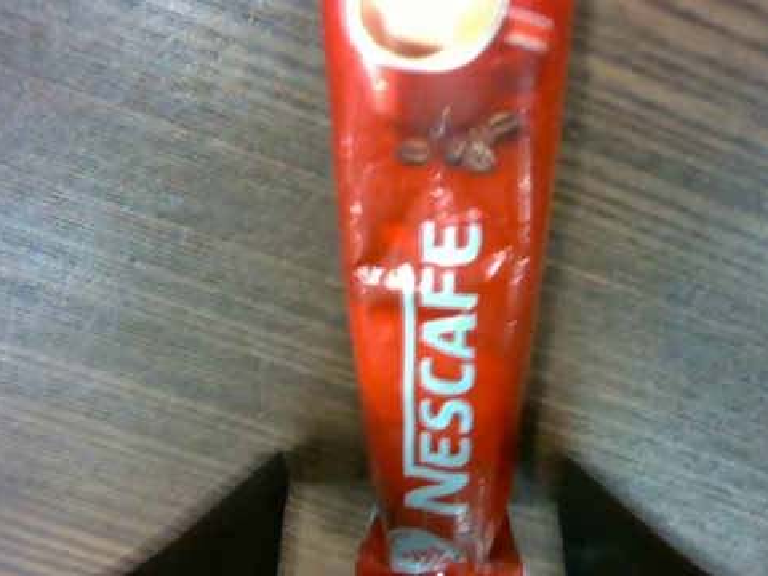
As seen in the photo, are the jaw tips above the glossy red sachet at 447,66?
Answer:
No
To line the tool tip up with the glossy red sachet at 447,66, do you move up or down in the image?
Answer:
Up
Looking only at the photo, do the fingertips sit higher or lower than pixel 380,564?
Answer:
Higher
